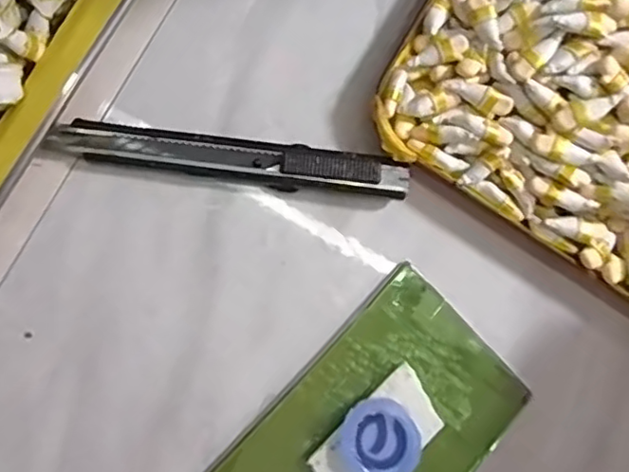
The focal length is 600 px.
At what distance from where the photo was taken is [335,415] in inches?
8.66

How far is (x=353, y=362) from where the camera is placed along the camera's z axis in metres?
0.223

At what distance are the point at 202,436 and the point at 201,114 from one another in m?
0.116

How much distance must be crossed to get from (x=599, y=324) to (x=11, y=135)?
223mm

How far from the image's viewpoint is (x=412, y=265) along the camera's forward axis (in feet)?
0.761

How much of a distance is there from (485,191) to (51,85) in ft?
0.517

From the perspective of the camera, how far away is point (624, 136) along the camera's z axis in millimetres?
218

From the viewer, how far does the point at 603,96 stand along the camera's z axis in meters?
0.217

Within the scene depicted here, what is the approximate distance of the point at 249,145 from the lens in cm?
21.6

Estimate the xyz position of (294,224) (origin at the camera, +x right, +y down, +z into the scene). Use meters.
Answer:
(-0.008, -0.005, 0.224)

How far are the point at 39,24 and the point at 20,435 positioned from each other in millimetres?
145

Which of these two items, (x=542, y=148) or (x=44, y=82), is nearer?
(x=44, y=82)

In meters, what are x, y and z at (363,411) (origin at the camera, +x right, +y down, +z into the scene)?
(0.015, 0.059, 0.218)

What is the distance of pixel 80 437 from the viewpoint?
0.211 m

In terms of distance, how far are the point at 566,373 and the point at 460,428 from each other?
46 millimetres

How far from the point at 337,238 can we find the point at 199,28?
9.6cm

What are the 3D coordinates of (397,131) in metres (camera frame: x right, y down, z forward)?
(0.030, -0.040, 0.225)

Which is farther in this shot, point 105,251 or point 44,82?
point 105,251

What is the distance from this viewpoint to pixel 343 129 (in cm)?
22.9

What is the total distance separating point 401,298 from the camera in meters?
0.229

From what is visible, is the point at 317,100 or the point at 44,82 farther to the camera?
the point at 317,100

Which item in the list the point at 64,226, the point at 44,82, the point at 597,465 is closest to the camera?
the point at 44,82

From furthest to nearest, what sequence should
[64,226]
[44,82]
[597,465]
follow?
[597,465], [64,226], [44,82]
